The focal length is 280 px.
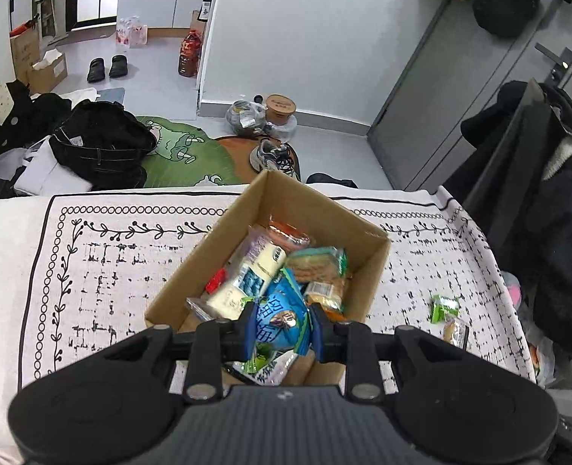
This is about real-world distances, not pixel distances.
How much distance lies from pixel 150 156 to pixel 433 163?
3.841ft

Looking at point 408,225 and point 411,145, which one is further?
point 411,145

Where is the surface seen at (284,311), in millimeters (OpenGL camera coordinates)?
(-1, -39, -136)

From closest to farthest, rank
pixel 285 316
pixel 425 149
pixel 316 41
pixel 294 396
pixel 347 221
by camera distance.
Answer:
pixel 294 396 → pixel 285 316 → pixel 347 221 → pixel 316 41 → pixel 425 149

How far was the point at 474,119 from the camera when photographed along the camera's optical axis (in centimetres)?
56.6

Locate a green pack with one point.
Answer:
(443, 307)

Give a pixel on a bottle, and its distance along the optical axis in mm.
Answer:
(188, 54), 1261 mm

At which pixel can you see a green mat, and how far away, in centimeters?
(181, 156), 102.9 centimeters

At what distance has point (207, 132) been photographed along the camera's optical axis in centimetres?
115.7

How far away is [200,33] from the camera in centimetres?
120.0

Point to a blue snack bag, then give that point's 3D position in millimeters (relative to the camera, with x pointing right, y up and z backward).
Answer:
(283,318), at (-1, -42, -134)

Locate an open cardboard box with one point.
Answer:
[375, 256]

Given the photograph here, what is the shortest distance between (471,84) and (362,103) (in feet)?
2.037

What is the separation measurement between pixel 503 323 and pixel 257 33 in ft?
4.123

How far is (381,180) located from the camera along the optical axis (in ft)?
4.355

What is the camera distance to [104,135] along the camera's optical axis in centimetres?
76.1

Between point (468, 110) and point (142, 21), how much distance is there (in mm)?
2288

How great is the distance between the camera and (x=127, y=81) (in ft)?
4.108

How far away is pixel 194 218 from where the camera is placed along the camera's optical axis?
353 millimetres

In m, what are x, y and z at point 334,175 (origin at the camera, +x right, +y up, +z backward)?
(0.216, 0.255, -1.240)

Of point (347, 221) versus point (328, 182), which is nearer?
point (347, 221)

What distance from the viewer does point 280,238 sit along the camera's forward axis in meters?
0.331
